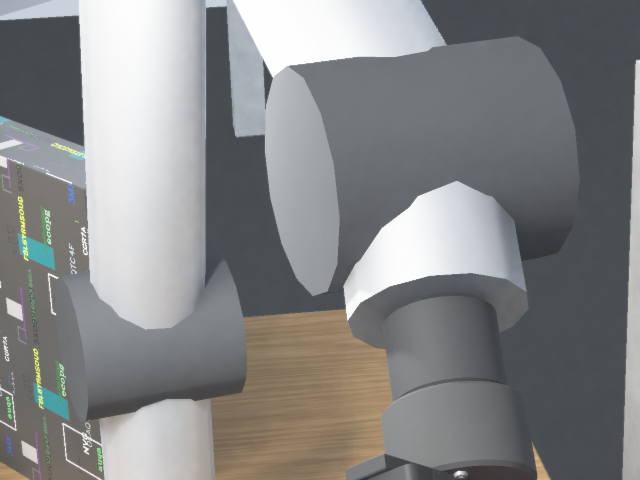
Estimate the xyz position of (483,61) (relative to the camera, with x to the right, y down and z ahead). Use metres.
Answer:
(0.067, -0.073, 0.723)

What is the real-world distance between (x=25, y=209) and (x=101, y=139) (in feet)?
0.781

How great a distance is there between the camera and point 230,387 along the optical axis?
3.743 feet

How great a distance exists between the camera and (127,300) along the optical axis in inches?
43.03

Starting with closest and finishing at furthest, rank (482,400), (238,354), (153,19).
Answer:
(482,400), (153,19), (238,354)

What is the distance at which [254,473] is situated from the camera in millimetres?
1366

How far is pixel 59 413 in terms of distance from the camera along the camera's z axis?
51.31 inches

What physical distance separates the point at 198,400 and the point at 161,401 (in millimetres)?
27

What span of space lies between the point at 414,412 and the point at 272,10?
19.8 cm

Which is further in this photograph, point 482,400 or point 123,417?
point 123,417

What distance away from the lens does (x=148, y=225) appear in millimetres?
1061

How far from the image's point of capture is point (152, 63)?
100.4 cm

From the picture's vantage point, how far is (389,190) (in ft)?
2.269

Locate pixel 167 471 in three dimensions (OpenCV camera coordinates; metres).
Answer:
(-0.099, 0.150, 1.147)

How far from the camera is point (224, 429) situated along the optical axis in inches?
56.54

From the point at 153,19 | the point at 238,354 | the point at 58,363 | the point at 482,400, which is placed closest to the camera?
the point at 482,400

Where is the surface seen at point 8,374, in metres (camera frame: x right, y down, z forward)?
(-0.237, 0.103, 1.347)

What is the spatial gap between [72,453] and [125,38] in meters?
0.419

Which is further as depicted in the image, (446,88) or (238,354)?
(238,354)

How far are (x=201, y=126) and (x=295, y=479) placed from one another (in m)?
0.396

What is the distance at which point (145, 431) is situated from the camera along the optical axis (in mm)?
1135

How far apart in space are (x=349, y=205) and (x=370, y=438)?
0.747 m
